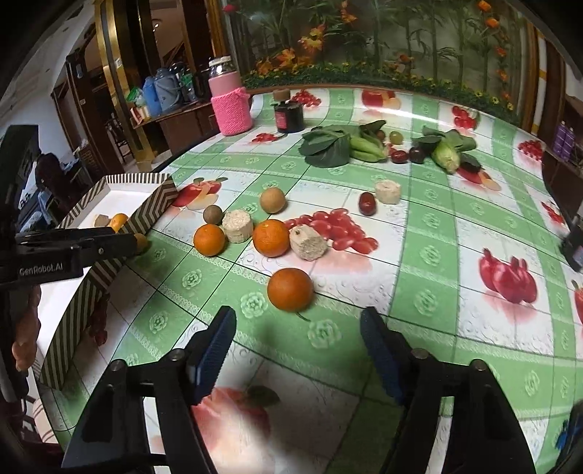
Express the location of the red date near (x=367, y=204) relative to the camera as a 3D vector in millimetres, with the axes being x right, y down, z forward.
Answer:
(67, -44, 205)
